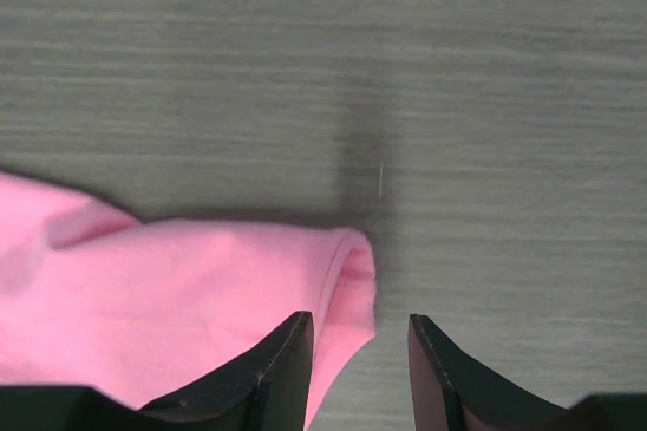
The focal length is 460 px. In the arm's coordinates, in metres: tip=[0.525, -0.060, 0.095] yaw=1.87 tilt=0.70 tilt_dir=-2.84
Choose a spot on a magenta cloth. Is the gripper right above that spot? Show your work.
Magenta cloth: at (117, 304)
Spot straight below the gripper: (360, 280)
Gap right in the image ≈ -0.119 m
Gap up in the image ≈ -0.013 m
Image right, in the arm's axes = (cos(yaw), sin(yaw)) = (cos(1.87), sin(1.87)) = (-0.295, 0.956)
Image up, in the arm's axes = (-sin(yaw), cos(yaw)) = (-0.956, -0.295)
Move = gap right × image right + gap up × image up = -0.119 × (-0.295, 0.956) + (-0.013) × (-0.956, -0.295) = (0.048, -0.110) m
Goal = tip + move = (0.525, -0.060) + (0.048, -0.110) = (0.573, -0.170) m
Length of the move = √(0.048² + (-0.110)²) = 0.120 m
Lined up (within 0.02 m)? 0.120 ≥ 0.02, so no
